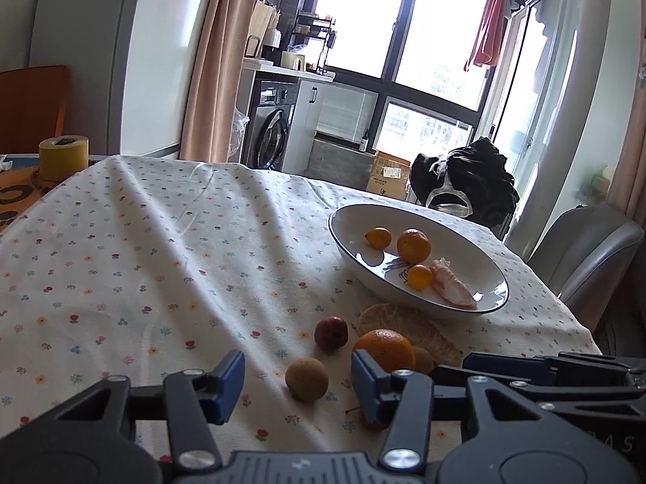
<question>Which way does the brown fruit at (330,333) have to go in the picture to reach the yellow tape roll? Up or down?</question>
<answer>up</answer>
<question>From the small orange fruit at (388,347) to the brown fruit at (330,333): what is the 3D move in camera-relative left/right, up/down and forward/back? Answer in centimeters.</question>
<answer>left: 3.4, up: 0.5 and forward: 3.2</answer>
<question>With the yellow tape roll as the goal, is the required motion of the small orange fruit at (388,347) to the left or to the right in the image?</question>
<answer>left</answer>
